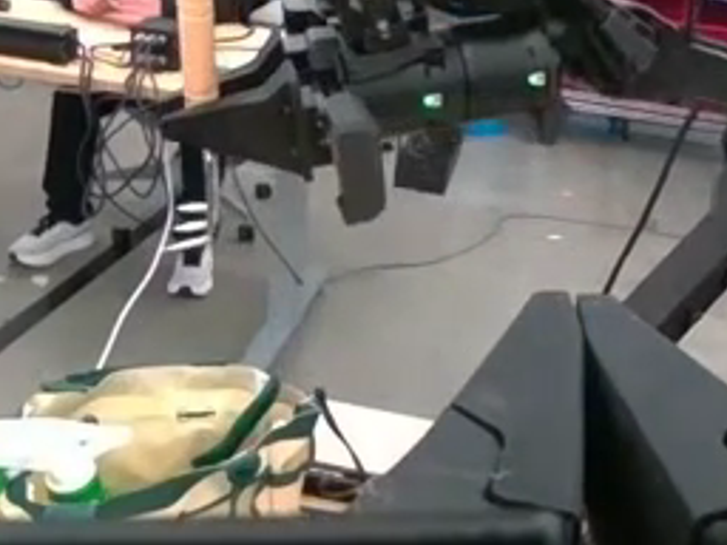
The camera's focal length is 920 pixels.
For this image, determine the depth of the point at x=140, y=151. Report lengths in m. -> 2.926 meters.
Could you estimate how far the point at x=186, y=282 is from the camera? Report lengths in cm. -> 284.5 centimeters.
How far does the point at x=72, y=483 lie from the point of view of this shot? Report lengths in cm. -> 56.3 centimeters.
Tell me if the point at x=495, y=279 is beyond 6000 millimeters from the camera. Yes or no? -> No.
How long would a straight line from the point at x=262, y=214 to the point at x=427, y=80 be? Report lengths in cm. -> 275.6 centimeters.
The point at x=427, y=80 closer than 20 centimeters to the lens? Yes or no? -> No.
